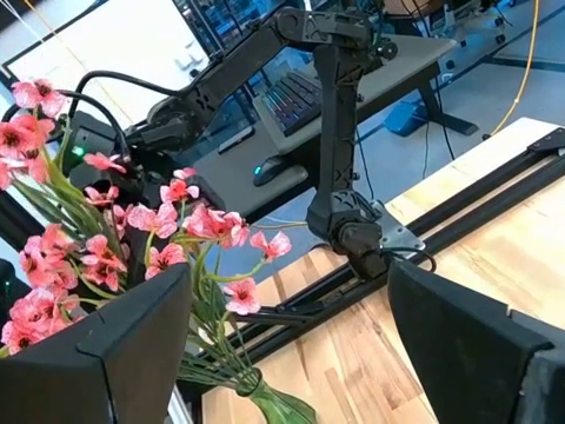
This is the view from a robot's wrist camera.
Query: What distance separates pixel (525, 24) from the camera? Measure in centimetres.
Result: 296.7
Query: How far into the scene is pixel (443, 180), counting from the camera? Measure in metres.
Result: 0.736
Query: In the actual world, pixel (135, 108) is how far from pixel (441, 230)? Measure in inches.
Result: 101.7
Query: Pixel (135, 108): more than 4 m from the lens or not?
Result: no
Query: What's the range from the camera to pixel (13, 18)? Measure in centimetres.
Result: 263.9
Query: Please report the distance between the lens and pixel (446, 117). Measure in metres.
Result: 2.550
